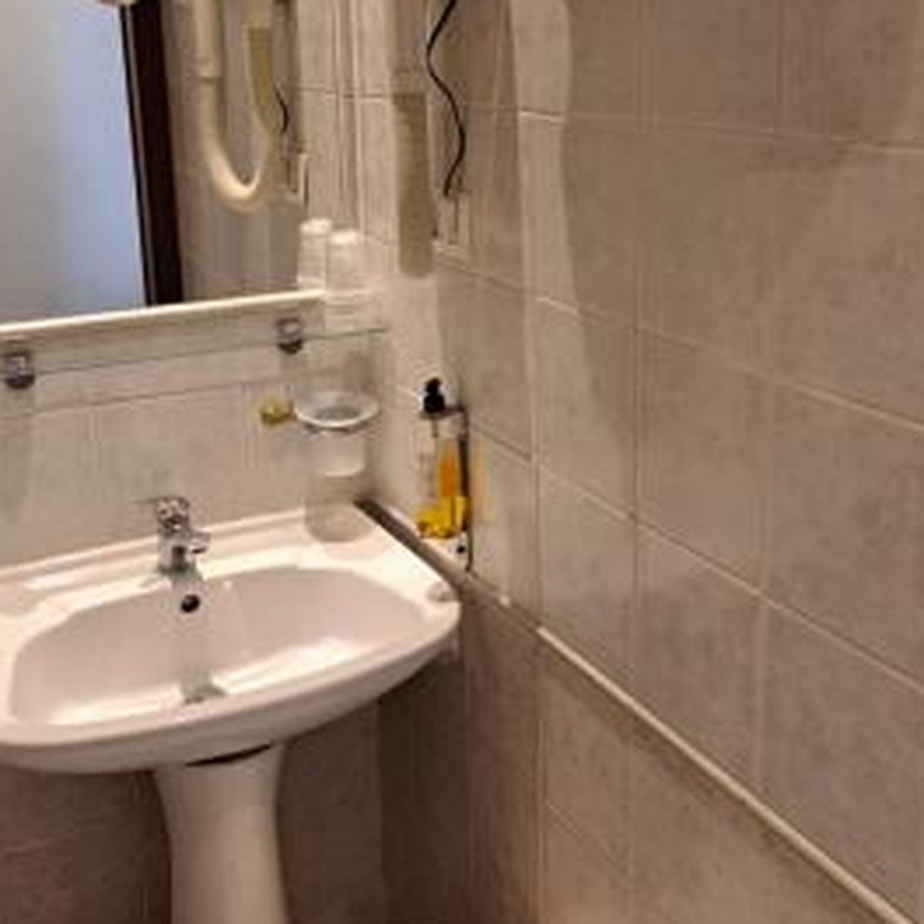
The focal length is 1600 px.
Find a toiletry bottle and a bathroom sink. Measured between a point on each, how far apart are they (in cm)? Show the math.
Toiletry bottle: at (442, 470), depth ≈ 171.1 cm
Bathroom sink: at (190, 645), depth ≈ 175.4 cm
Difference across the image ≈ 34.1 cm
Depth difference = 175.4 − 171.1 = 4.3 cm
Distance = √(difference across the image² + depth difference²) = √(34.1² + 4.3²) = 34.4 cm
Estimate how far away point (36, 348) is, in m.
1.717
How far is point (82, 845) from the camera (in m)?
1.829
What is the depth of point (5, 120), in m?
1.686
